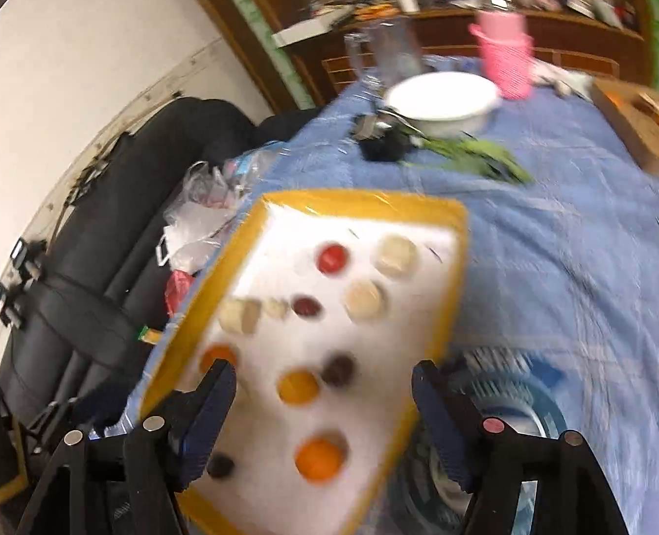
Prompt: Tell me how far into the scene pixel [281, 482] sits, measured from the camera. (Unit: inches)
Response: Roughly 7.4 in from the viewpoint.

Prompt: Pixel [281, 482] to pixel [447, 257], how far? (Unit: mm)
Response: About 232 mm apart.

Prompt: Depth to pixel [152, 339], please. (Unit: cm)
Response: Maybe 79.6 cm.

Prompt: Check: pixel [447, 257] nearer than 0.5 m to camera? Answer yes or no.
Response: yes

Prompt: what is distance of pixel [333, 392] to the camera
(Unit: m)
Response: Depth: 0.220 m.

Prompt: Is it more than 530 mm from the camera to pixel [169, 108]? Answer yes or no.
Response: yes

